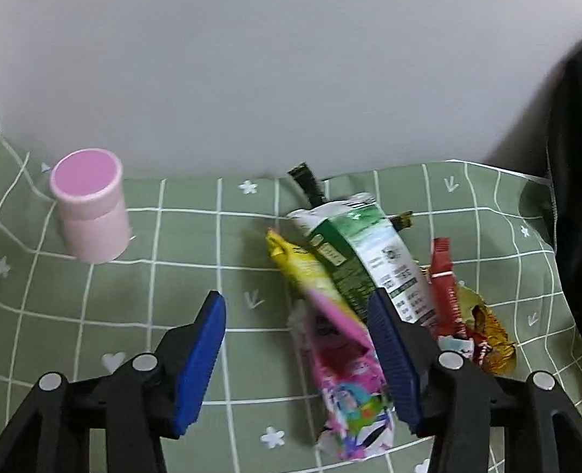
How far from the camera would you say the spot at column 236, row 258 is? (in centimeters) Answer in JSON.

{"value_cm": 25.1}

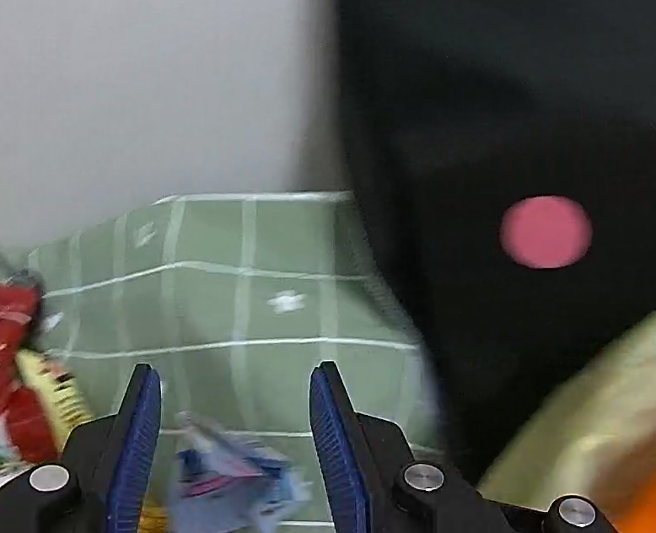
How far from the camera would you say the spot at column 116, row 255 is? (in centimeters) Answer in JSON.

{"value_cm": 32.2}

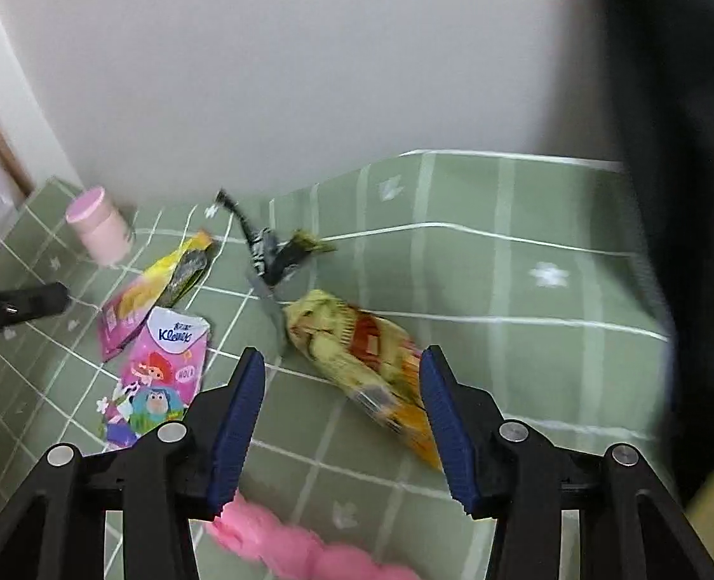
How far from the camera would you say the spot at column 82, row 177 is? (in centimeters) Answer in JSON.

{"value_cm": 38.9}

